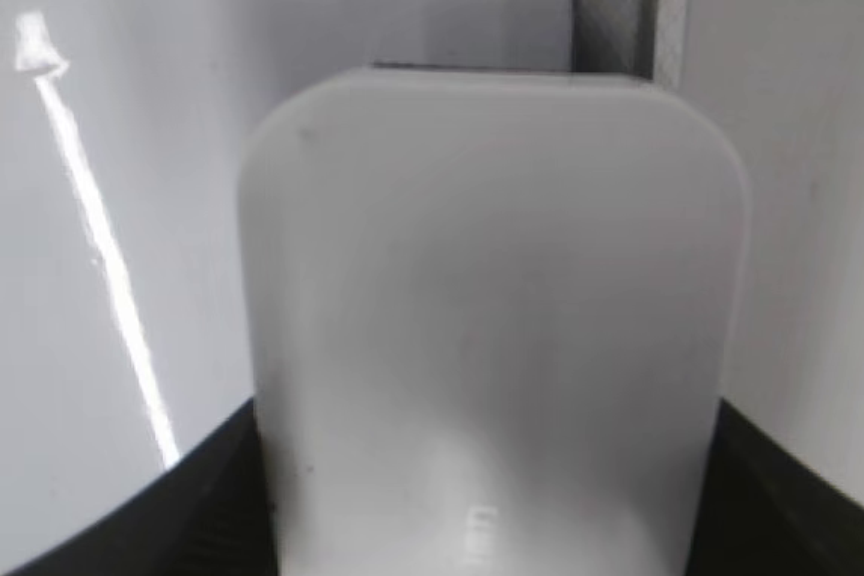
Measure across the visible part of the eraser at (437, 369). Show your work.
Real size ≈ 6.1 cm
Edges: (254, 369), (721, 369)
Size in pixels = 721 - 254 = 467 px
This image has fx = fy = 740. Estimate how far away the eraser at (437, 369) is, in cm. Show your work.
Distance = focal length · real size / size in pixels = 740 · 6.1 / 467 = 9.7 cm
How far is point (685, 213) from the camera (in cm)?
9.0
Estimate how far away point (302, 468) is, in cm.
10.0
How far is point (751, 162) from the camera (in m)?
0.14
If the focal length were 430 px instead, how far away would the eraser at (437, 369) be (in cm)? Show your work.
Distance = focal length · real size / size in pixels = 430 · 6.1 / 467 = 5.6 cm
